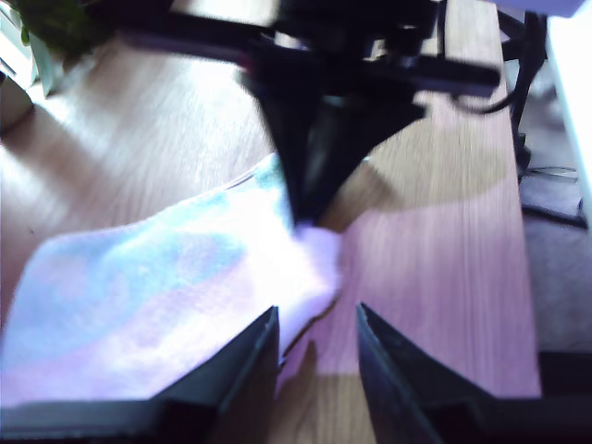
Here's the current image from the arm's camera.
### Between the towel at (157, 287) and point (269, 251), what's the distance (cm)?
7.4

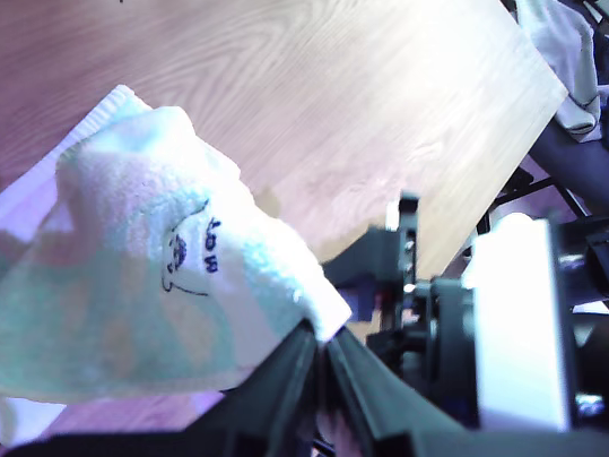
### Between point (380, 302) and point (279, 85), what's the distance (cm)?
29.0

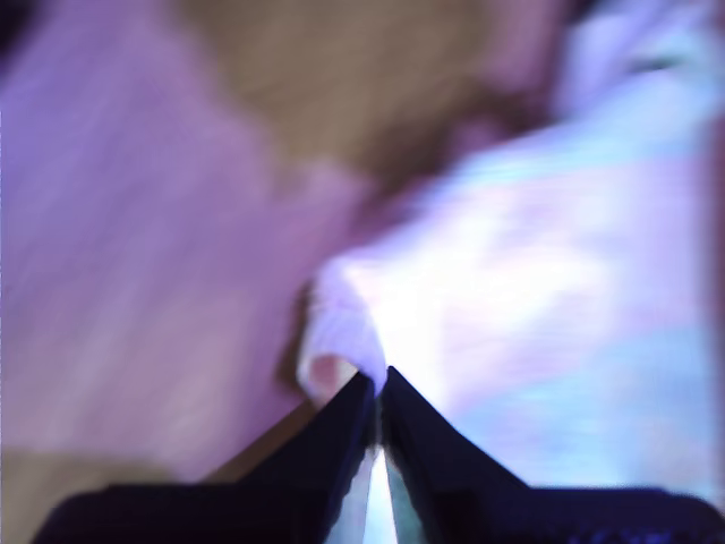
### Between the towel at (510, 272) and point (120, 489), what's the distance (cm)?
16.1

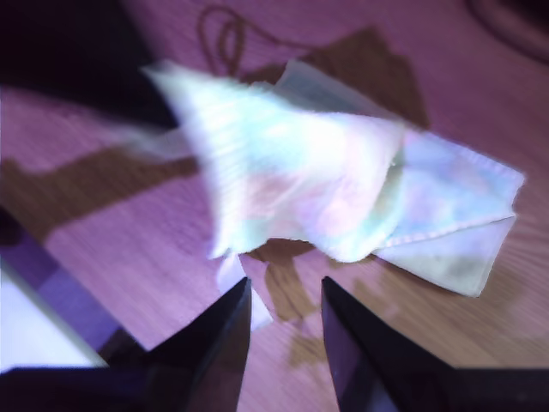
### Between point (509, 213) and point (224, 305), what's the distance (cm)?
30.0

